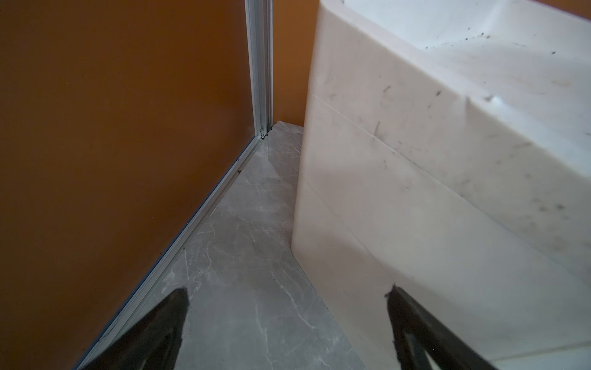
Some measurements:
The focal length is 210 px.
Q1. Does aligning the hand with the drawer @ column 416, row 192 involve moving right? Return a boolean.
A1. true

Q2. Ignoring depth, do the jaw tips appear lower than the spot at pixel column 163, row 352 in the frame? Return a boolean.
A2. False.

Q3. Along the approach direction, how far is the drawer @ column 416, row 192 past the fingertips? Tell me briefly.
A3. Estimated 0.032 meters.

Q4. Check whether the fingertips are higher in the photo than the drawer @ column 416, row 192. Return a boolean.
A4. False.

